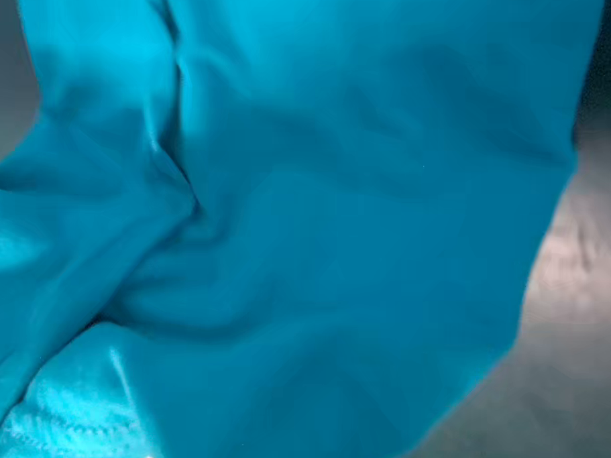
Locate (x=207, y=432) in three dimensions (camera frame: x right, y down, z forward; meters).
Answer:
(-0.019, 0.036, 0.085)

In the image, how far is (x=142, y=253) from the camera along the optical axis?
0.454ft

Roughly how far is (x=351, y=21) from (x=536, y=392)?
11.8 centimetres

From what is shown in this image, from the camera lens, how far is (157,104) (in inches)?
5.76

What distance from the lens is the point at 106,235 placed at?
0.136 m

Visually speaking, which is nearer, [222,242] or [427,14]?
[427,14]

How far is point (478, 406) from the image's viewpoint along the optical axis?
0.172 meters

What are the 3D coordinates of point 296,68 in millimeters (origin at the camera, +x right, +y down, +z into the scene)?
(-4, -43, 130)

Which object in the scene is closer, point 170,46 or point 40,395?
point 40,395

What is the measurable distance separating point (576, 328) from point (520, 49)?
75 millimetres

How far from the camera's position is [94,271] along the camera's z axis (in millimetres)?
131

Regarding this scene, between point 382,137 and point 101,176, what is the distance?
93mm

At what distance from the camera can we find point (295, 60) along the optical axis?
130mm

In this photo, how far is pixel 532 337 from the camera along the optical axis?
155 mm

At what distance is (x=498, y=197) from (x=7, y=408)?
144 millimetres

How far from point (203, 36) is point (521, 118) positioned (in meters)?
0.087

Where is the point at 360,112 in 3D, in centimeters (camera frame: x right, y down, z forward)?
(1.3, -3.0, 13.1)

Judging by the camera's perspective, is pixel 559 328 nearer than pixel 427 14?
No

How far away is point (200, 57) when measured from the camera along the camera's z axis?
0.445 feet

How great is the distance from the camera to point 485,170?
0.430 feet

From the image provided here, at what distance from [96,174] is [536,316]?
0.470 feet
